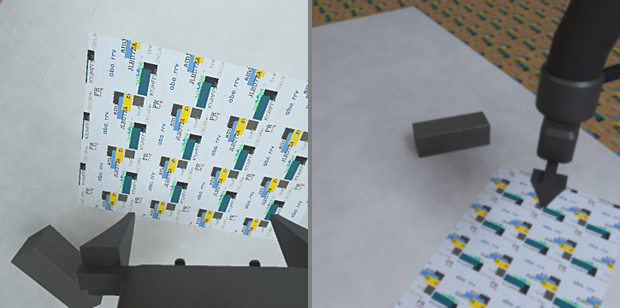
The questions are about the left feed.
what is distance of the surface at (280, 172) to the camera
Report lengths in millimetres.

282 millimetres

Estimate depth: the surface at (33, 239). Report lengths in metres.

0.324 metres

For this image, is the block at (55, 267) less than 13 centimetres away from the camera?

no

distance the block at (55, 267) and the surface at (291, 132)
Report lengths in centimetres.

33.2 centimetres

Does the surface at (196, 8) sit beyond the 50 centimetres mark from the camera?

no

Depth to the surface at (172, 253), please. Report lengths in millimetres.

348 millimetres

